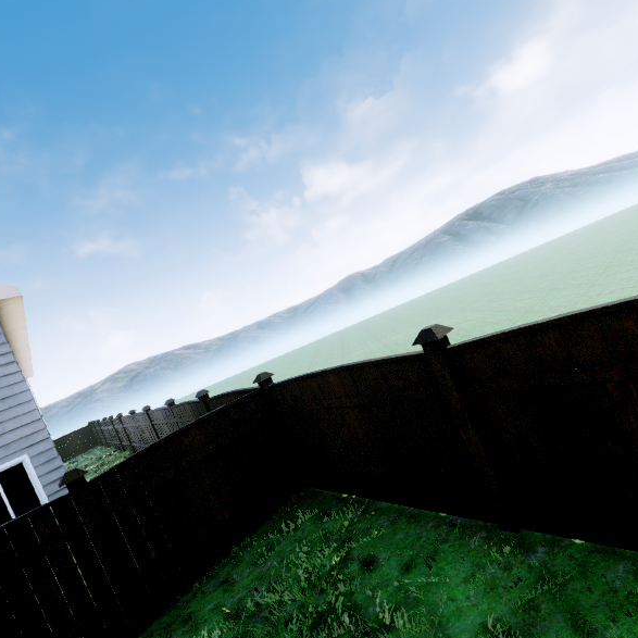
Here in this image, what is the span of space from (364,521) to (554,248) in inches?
1505

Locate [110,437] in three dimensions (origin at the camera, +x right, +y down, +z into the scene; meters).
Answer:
(-13.85, 7.93, 23.08)

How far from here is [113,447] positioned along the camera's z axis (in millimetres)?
23492

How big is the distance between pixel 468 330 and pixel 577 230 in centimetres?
4106

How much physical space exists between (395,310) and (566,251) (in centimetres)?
1881

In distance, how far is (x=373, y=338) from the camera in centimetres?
2526

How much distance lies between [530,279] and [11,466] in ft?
80.6

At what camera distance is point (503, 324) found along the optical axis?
12.9 m

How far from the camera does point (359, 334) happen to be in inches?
1286

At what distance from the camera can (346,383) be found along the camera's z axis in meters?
4.71

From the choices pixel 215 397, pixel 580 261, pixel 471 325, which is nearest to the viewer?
pixel 215 397

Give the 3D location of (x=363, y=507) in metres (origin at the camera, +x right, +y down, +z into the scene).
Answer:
(0.66, 2.74, 5.01)

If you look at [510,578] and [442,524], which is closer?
[510,578]

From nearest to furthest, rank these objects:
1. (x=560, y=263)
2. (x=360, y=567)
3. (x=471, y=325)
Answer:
1. (x=360, y=567)
2. (x=471, y=325)
3. (x=560, y=263)

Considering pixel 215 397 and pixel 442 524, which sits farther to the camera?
pixel 215 397

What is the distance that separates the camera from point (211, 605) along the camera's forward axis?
14.2ft

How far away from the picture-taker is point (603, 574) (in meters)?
2.68

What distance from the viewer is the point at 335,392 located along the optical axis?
4.94 m

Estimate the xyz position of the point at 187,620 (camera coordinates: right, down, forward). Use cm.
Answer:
(-162, 374, 426)

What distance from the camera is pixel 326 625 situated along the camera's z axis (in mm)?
3228

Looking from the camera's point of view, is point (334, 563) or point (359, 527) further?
point (359, 527)

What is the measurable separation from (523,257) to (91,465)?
44.1 meters

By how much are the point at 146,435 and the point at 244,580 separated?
12258 millimetres
